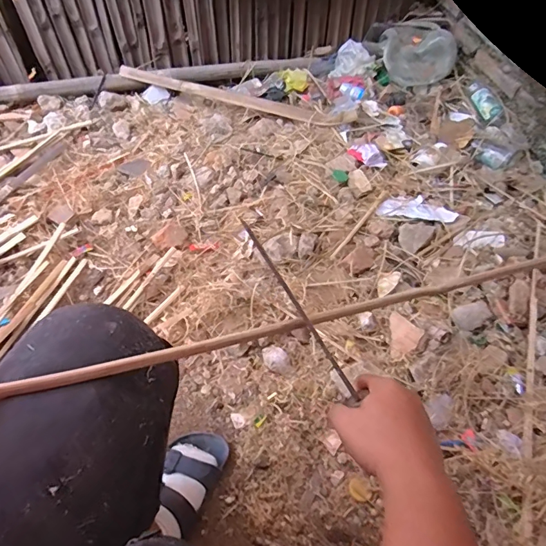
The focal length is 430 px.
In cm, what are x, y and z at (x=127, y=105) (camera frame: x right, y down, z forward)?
(-43.3, -50.1, 127.9)

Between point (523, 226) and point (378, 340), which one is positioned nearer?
point (378, 340)

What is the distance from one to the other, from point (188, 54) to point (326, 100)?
451 millimetres

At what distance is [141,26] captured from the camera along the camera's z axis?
4.047ft

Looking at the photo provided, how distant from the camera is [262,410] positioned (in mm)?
777

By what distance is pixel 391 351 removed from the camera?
83.2 cm

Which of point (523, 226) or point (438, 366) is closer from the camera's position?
point (438, 366)

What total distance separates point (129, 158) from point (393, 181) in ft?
2.341

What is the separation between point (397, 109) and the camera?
130.8cm

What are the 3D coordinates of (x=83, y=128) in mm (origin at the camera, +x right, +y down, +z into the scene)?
(-533, -406, 1204)

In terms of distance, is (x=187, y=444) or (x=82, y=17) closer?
(x=187, y=444)

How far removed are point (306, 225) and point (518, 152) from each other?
634 mm

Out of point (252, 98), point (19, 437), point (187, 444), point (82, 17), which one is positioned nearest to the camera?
point (19, 437)

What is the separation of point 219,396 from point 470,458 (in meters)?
0.435

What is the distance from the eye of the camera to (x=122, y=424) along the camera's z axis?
1.300 ft

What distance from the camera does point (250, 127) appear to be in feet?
4.141

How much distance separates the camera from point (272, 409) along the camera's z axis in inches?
30.58

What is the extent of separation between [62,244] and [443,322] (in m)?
0.857

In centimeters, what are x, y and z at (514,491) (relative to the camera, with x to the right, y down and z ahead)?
(37.6, 34.1, 66.8)

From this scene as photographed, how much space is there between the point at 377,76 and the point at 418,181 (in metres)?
0.454

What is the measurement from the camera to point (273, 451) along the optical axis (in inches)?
29.27

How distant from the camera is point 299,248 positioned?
0.970 meters

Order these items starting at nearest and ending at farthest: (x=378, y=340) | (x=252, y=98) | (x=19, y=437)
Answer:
(x=19, y=437)
(x=378, y=340)
(x=252, y=98)
